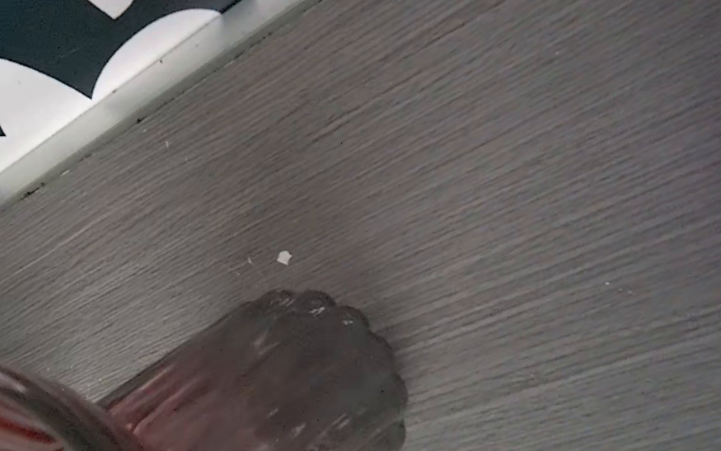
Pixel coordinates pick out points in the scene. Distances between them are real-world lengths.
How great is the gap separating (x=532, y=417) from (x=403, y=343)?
0.062m

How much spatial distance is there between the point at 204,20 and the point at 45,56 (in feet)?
0.301

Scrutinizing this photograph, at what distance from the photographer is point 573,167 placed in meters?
0.274

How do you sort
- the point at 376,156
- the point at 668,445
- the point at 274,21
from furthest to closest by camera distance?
the point at 274,21, the point at 376,156, the point at 668,445

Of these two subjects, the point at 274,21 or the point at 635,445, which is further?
the point at 274,21

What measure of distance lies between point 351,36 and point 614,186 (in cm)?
13.6

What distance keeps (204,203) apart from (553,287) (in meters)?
0.179

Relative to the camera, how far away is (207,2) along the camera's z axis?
30.9 cm

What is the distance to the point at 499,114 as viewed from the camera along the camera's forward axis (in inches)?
11.15

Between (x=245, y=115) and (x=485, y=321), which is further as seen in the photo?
(x=245, y=115)

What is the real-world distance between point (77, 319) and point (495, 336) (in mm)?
245

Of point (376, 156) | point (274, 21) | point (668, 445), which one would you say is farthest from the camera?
point (274, 21)

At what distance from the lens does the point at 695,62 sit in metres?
0.270

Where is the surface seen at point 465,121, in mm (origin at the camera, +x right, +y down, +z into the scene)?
(44, -43, 286)

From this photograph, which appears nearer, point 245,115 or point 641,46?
point 641,46

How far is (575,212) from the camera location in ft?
0.893

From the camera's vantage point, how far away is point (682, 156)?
0.267 meters

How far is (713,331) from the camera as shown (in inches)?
10.16

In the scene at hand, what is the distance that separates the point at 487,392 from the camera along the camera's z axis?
0.890 feet

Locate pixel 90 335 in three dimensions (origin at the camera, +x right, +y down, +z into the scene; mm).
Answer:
(-172, 66, 321)

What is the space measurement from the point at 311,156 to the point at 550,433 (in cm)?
16.5

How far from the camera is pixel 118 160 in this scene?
0.328 m

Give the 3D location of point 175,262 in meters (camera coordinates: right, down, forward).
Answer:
(-0.109, 0.020, 0.313)
